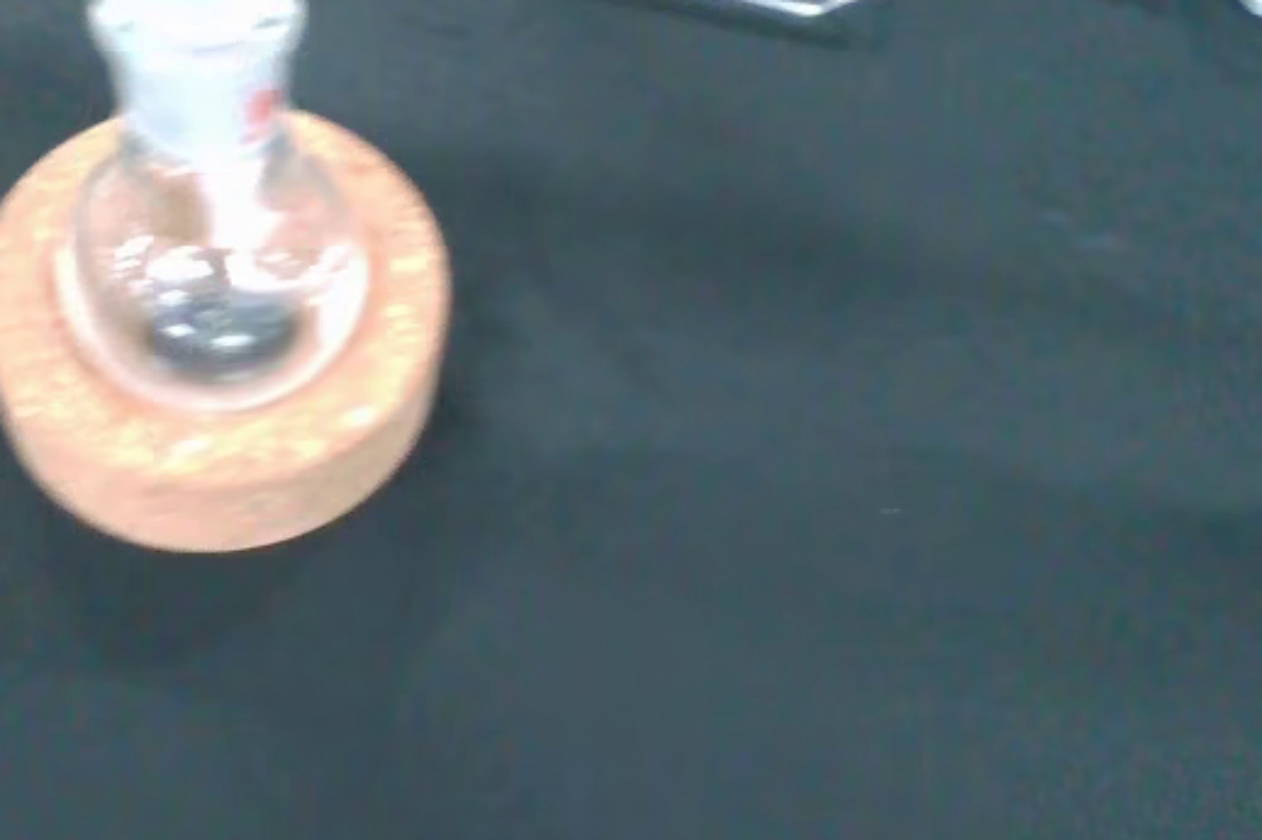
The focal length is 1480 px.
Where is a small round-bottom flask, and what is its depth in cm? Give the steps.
Location: (210, 266)
Opposite edges: (77, 207), (345, 199)
Apparent span = sqrt((345 - 77)**2 + (207 - 199)**2) = 268 px
Actual span ~ 4.4 cm
Depth = focal length * actual span / apparent span = 1480 * 4.4 / 268 = 24.3 cm
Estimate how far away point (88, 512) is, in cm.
25.6
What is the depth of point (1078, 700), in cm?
27.5
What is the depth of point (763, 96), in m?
0.332
